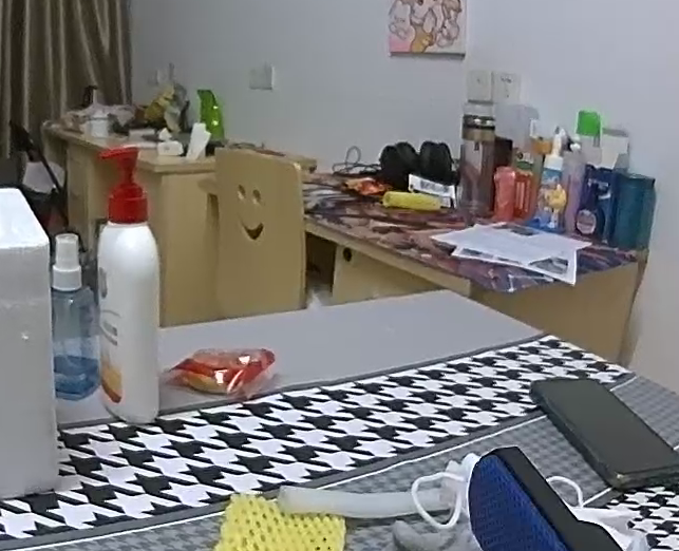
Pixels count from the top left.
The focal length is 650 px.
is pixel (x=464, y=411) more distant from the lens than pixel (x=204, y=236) no
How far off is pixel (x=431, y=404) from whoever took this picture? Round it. The z-distance from the camera to pixel (x=431, y=404) is 2 ft.
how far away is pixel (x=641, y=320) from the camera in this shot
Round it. Along the camera's viewing axis, pixel (x=641, y=320) is 4 ft out.
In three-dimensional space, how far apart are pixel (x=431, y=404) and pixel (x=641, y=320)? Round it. A straight line from pixel (x=431, y=404) to pixel (x=641, y=320) would be 3 ft long.
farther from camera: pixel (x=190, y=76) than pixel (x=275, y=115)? yes
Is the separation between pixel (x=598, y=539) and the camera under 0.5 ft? yes
